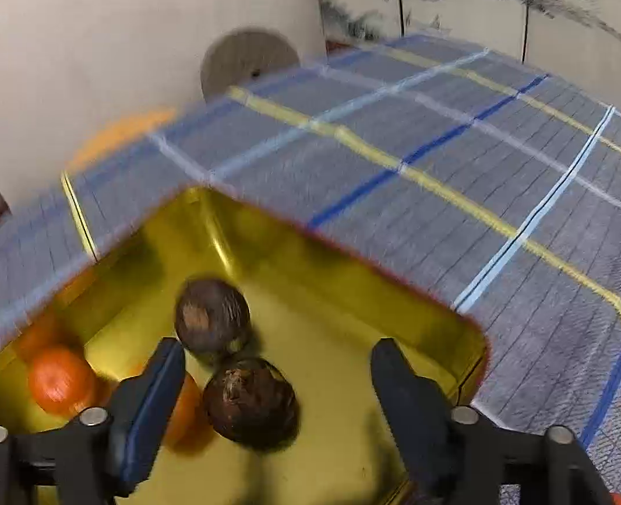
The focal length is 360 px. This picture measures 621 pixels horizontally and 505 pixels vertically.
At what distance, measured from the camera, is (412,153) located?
266 millimetres

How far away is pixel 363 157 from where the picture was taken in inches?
10.58

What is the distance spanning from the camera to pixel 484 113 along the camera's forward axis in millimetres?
302

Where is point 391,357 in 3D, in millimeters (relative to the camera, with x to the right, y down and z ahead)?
(23, 29, 96)

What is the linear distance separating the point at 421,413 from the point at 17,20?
1.55m

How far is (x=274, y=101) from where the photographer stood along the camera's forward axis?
0.36 meters

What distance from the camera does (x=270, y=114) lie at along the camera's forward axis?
336mm

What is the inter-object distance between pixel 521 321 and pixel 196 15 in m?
1.54

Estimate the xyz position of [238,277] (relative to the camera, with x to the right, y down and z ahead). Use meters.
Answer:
(-0.042, 0.015, 0.206)

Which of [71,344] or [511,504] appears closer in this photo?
[511,504]

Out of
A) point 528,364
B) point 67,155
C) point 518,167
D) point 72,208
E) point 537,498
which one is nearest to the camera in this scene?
point 537,498

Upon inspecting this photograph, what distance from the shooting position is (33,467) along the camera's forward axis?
42mm

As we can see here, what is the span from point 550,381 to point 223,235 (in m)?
0.20

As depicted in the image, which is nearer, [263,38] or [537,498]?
[537,498]

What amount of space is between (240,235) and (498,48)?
1.08m

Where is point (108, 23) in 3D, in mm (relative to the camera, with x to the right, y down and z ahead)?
(-745, -883, 997)

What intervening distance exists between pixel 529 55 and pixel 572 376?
101.8cm

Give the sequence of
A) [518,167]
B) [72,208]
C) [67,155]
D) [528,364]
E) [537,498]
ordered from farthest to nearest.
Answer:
[67,155] > [72,208] > [518,167] > [528,364] > [537,498]

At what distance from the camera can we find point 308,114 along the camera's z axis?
32.5cm

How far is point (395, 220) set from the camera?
0.22 m

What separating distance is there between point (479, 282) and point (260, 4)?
5.221ft

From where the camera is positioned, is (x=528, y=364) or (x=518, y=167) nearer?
(x=528, y=364)

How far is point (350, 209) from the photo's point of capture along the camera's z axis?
0.23 meters
